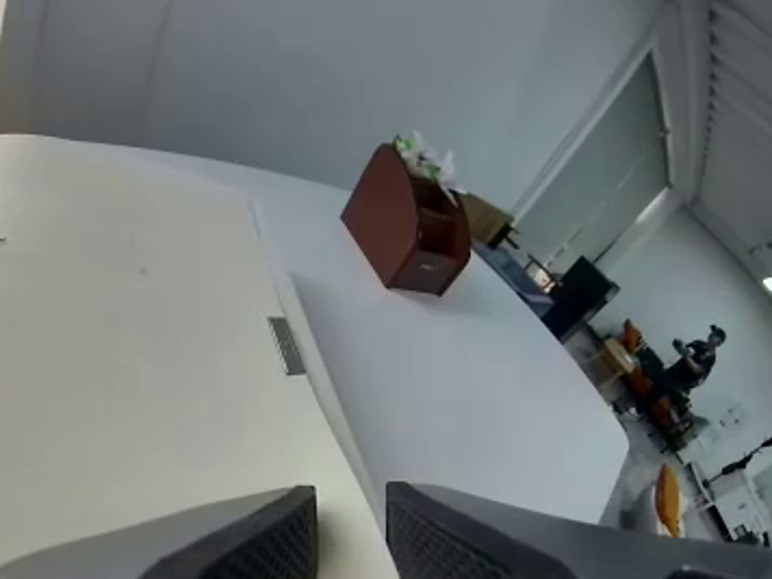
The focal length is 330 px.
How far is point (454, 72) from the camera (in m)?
0.954
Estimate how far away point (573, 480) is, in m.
0.290
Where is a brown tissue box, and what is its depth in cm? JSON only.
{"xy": [408, 220], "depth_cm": 33.7}
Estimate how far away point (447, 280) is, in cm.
40.2
